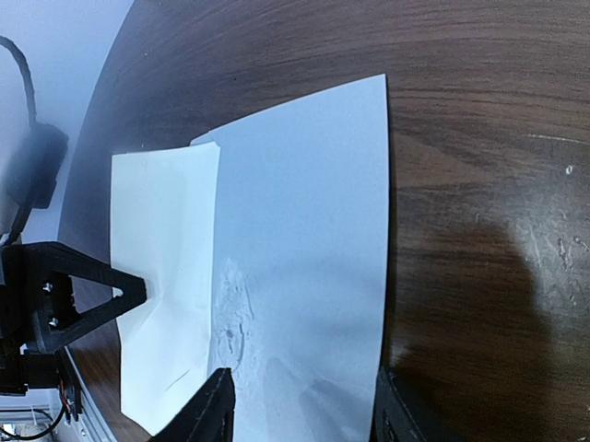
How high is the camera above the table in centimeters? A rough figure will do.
10 centimetres

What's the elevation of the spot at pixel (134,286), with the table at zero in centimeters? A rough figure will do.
2 centimetres

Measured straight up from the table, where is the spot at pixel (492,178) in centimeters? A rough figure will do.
0 centimetres

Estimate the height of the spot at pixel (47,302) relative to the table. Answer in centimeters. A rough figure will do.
7 centimetres

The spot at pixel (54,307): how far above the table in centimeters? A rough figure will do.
7 centimetres

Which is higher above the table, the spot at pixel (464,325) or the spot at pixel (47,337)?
the spot at pixel (47,337)

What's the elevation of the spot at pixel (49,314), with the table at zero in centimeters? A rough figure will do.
7 centimetres

